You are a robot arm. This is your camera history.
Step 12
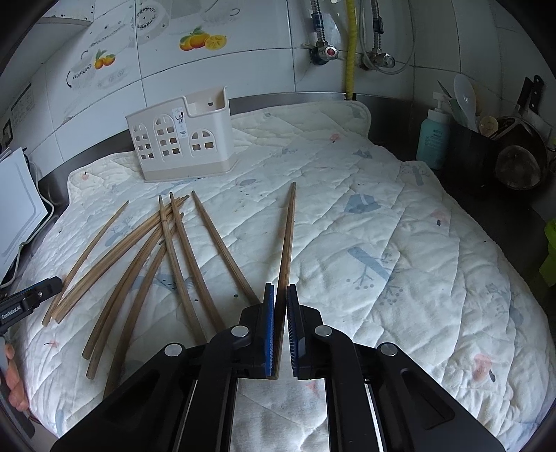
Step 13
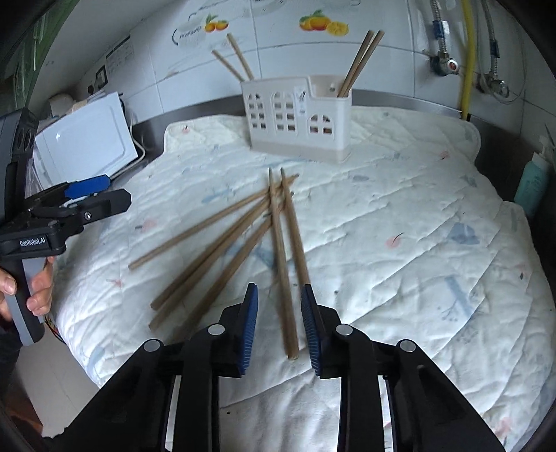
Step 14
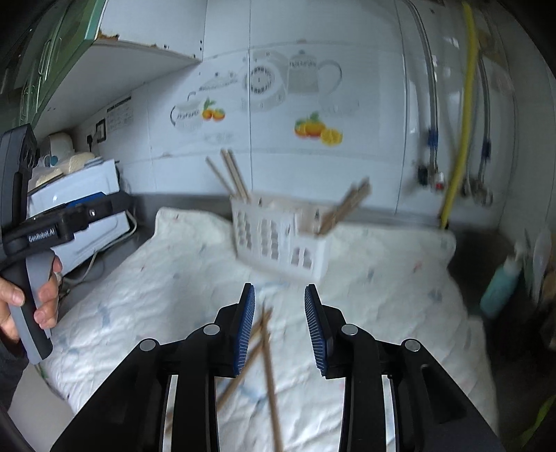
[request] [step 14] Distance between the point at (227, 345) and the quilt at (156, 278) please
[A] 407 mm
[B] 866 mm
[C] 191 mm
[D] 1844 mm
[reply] A
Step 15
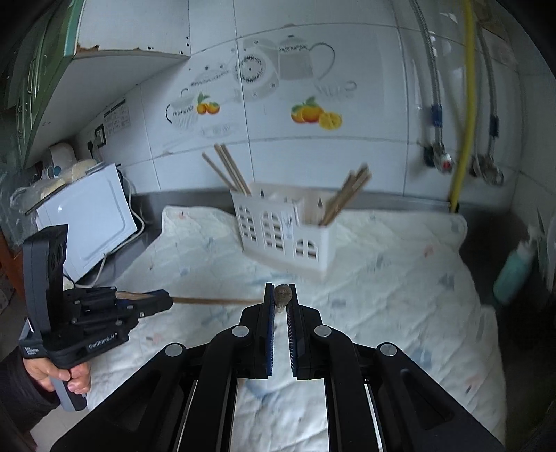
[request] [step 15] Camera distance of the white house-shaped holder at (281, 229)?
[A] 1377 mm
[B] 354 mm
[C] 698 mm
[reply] B
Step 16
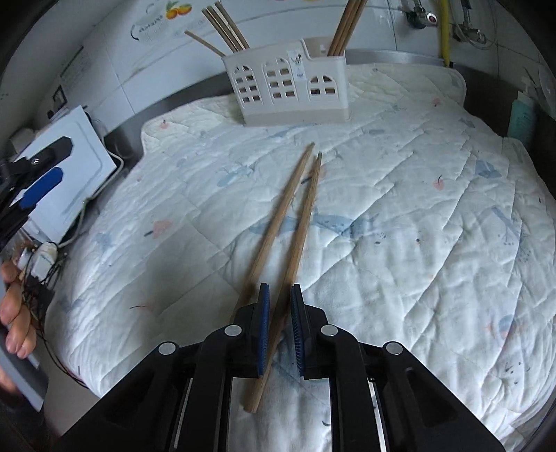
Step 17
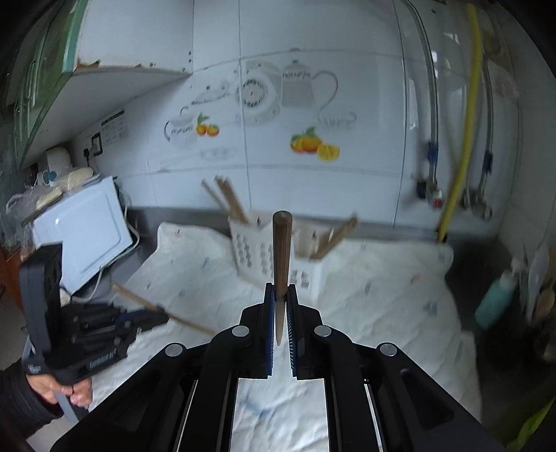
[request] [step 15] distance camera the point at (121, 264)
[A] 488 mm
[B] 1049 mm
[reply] A
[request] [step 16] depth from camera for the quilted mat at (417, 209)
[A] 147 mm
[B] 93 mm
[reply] A
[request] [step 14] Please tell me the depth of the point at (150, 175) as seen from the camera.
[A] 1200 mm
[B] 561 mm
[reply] B
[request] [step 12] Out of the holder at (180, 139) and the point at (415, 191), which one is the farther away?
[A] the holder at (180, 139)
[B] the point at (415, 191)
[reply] A
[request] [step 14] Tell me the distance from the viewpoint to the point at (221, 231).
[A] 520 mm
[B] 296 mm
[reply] A
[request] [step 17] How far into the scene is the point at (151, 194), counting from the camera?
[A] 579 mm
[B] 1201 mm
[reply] A
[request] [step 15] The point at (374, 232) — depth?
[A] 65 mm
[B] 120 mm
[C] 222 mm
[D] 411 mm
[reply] D
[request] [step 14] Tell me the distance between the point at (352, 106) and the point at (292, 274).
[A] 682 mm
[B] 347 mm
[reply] B
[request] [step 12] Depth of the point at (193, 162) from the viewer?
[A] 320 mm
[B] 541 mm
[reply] A
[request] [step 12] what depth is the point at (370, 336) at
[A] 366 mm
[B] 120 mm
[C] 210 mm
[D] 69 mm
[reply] B
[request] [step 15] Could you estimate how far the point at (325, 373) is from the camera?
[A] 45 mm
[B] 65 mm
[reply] B
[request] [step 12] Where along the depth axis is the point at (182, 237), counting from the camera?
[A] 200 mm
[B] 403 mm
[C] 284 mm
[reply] A
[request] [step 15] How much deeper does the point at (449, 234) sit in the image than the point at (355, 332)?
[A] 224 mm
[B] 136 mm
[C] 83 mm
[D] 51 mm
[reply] C
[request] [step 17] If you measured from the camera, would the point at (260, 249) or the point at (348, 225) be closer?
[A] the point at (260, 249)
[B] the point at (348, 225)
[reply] B
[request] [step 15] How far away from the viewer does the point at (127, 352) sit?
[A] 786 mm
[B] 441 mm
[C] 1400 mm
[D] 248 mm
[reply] D
